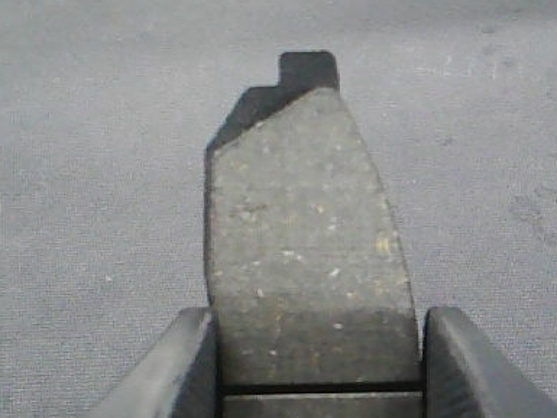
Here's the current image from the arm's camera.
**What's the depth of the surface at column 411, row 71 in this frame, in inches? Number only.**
22.7

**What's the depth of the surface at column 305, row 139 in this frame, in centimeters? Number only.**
13.7

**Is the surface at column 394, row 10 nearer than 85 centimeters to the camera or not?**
Yes

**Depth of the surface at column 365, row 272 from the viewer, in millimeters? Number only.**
124

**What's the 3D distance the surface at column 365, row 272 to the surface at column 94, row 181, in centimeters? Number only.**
43.1

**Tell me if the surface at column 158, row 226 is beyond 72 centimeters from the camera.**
No

